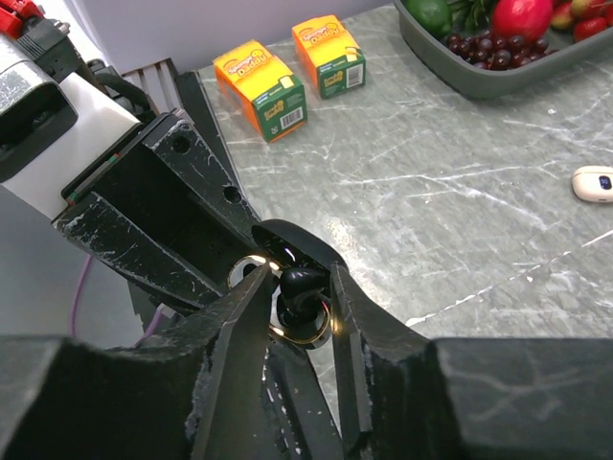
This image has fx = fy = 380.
In this image, the depth of the surface at 381,150 is roughly 51cm.
Checking the surface at 496,269 against the surface at 151,135, the farther from the camera turns out to be the surface at 496,269.
The distance between the lens and the surface at 495,202 is 46cm.
From where the picture was taken, the surface at 279,237 is about 16cm away.
The 3D distance between the surface at 495,202 and the surface at 240,71 comes to 37cm.
The surface at 496,269 lies at a distance from the surface at 279,237 of about 34cm.
Measured from the camera, the closer of the surface at 497,276 and the surface at 240,71 is the surface at 497,276.
As the crow flies, the surface at 381,150 to the surface at 151,135 is 38cm.
